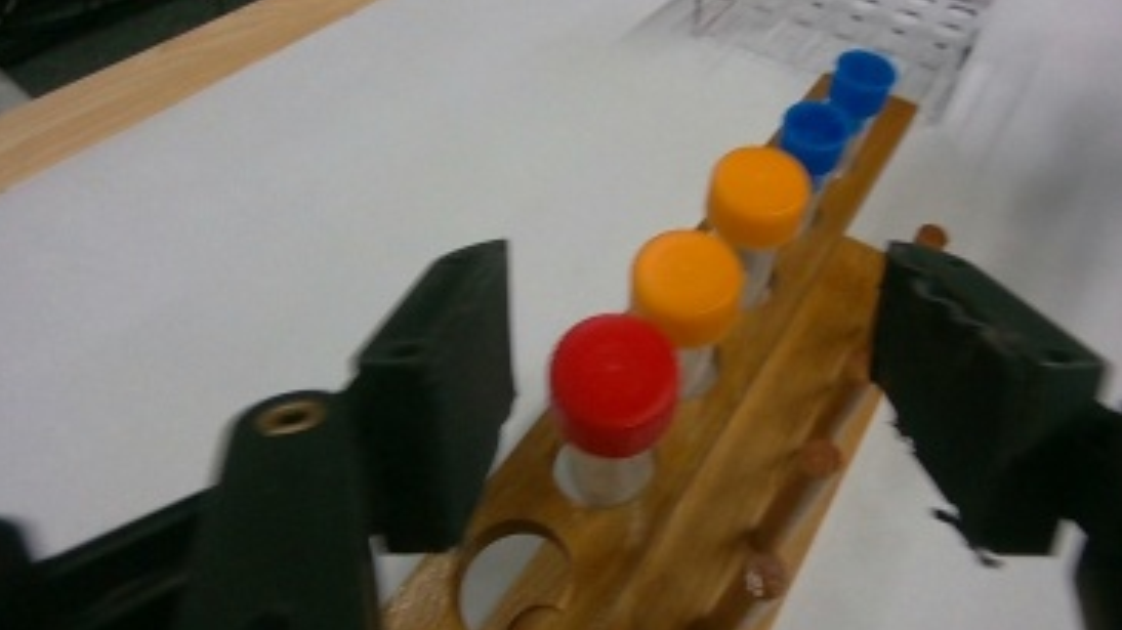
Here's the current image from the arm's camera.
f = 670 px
> What does the red cap measure across, in mm?
~19 mm
> What's the depth to the red cap, in mm?
~104 mm
